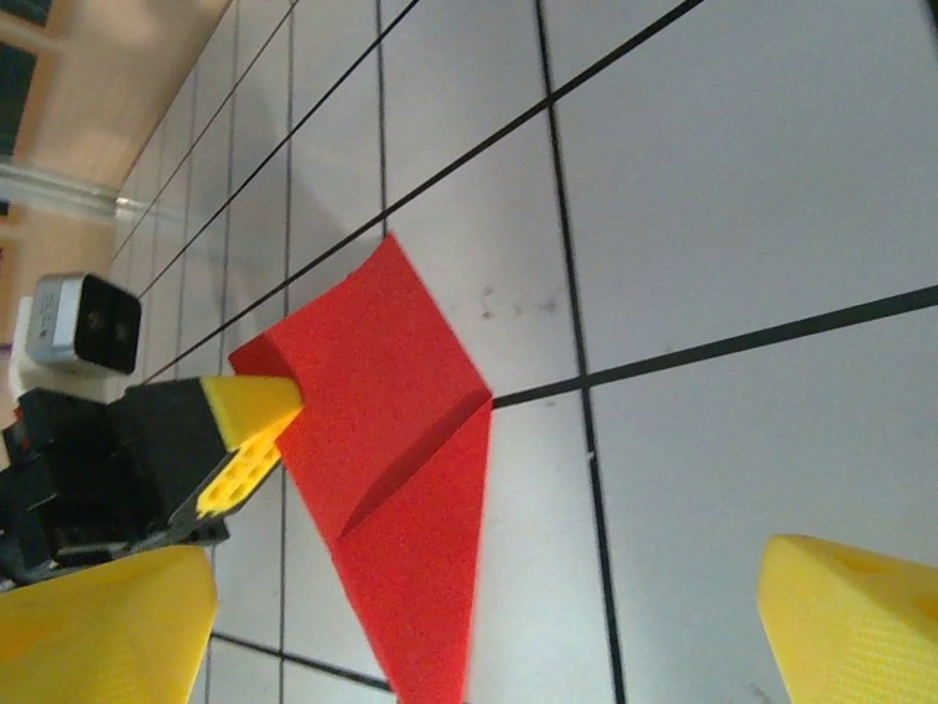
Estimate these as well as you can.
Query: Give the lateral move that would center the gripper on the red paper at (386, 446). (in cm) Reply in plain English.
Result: The side offset from the fingertips to the red paper at (386, 446) works out to 3.5 cm left.
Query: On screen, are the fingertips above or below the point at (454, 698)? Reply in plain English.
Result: In the image, the fingertips are above the point at (454, 698).
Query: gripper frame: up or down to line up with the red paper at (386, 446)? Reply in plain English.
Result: In the gripper's own frame, pointing straight at the red paper at (386, 446) requires the gripper to move down.
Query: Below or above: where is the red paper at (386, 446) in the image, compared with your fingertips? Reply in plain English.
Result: In the image, the red paper at (386, 446) is above the fingertips.
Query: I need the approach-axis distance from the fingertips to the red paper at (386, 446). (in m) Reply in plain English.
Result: Measured along the approach axis, the fingertips are short of the red paper at (386, 446) by 0.124 m.
